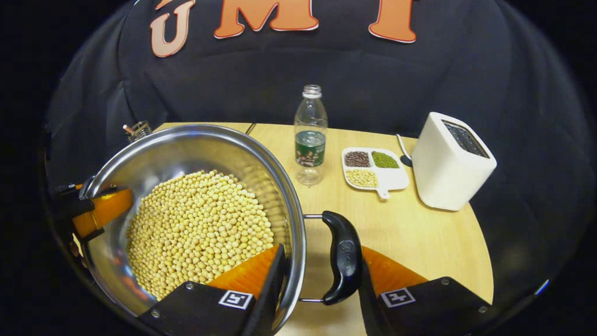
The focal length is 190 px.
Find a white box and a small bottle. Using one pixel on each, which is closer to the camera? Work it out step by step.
White box: at (454, 164), depth ~ 26.6 cm
Small bottle: at (311, 118), depth ~ 30.2 cm
Comparison: 26.6 < 30.2
Closer: white box
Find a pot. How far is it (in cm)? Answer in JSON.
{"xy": [184, 149], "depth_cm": 19.0}
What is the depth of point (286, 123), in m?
0.694
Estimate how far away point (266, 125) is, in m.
0.636
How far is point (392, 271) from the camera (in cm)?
8.7
